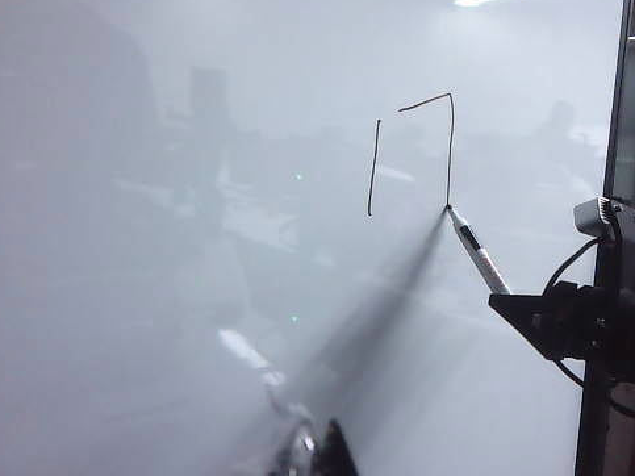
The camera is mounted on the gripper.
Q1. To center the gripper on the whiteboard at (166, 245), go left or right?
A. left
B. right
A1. A.

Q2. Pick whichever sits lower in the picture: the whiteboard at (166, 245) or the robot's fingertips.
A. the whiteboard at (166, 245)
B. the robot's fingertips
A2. B.

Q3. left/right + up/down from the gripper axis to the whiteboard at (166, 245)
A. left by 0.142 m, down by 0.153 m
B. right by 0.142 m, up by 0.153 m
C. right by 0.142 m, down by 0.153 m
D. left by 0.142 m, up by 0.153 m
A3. A.

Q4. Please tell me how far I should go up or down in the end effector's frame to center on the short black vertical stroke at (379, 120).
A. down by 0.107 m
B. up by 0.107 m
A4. A.

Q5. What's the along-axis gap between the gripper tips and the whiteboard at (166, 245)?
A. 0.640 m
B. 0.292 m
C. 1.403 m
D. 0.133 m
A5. B.

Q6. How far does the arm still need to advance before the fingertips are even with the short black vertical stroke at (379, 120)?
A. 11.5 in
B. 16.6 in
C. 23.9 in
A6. B.

